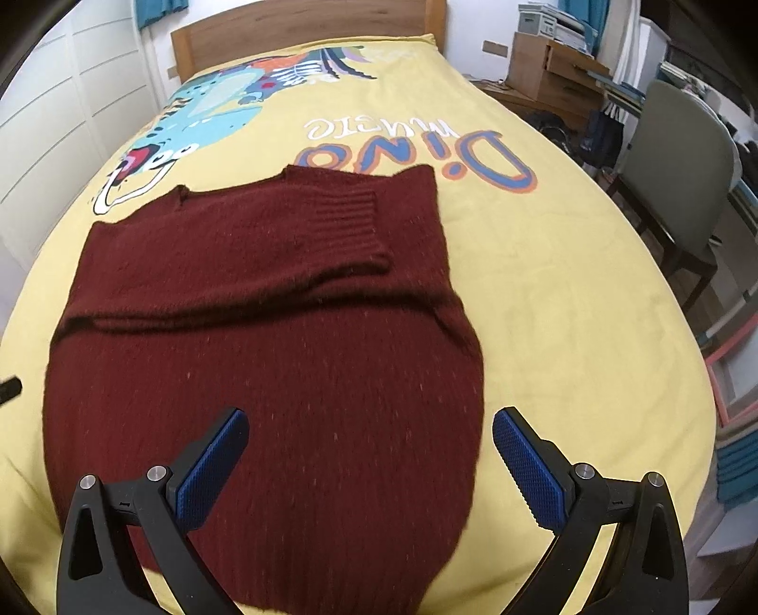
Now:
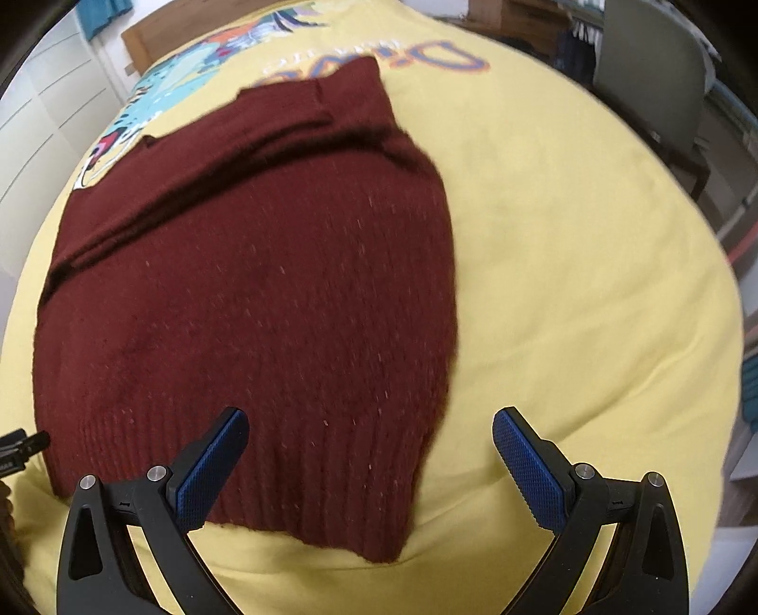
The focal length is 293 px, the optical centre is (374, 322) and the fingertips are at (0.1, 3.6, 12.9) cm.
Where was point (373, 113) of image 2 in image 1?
[432, 273]
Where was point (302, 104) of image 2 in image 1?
[358, 228]
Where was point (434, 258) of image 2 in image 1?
[466, 450]
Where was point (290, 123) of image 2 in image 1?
[348, 262]
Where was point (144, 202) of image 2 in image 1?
[182, 304]
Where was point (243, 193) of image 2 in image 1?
[294, 330]
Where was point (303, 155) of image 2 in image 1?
[357, 302]
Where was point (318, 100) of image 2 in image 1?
[374, 226]
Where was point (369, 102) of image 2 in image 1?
[428, 252]
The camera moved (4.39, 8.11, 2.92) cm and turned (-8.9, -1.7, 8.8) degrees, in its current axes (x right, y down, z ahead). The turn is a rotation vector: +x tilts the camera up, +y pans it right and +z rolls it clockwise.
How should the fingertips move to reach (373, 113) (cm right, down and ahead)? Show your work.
In image 1: (432, 273)
Lens distortion: too large to triangulate
Depth by eye ≈ 18.7 cm
Right of the camera ≈ -0.1 cm
Down from the camera ≈ -16.5 cm
From the fingertips = (right, down, depth) - fingertips = (-0.1, -16.5, 18.7) - (0.1, 3.6, 12.9) = (-0.2, -20.1, 5.8) cm
If I closed now, would that point be between the fingertips? no
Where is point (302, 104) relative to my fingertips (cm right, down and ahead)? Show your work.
In image 1: (358, 228)
Lens distortion: too large to triangulate
Depth by eye ≈ 21.5 cm
Right of the camera ≈ -6.8 cm
Down from the camera ≈ -20.9 cm
From the fingertips = (right, down, depth) - fingertips = (-6.8, -20.9, 21.5) - (0.1, 3.6, 12.9) = (-6.9, -24.5, 8.6) cm
If I closed now, would that point be between the fingertips? no
